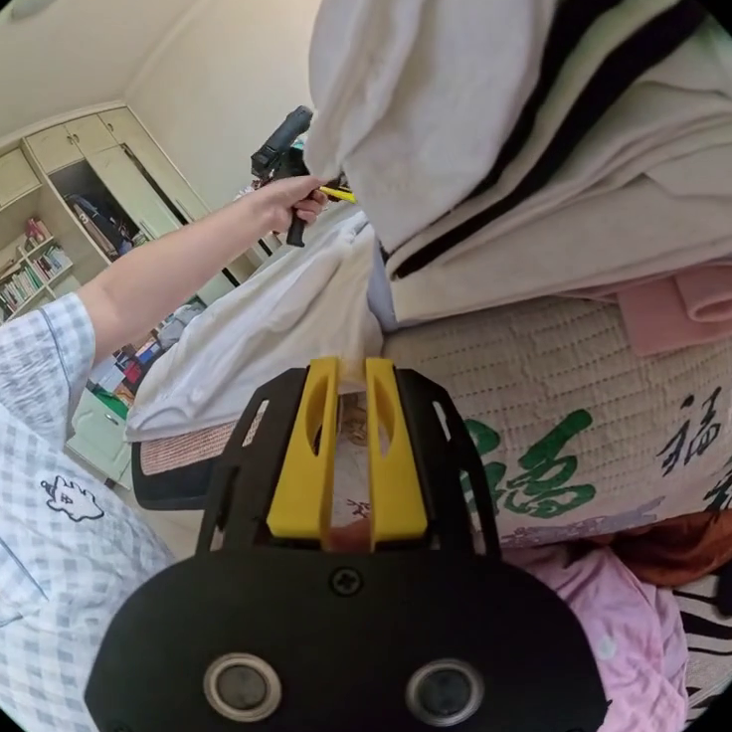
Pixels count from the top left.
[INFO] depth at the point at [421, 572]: 46 mm
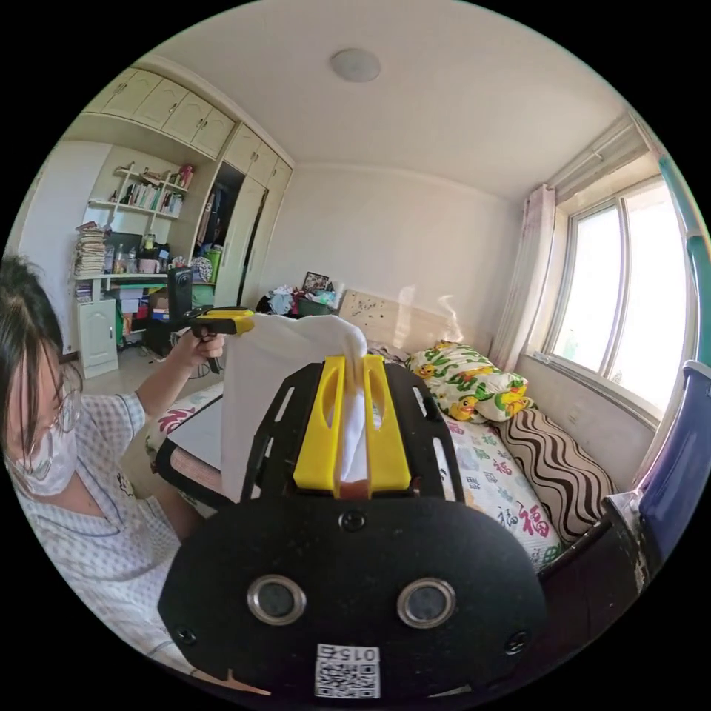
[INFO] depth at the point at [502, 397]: 1205 mm
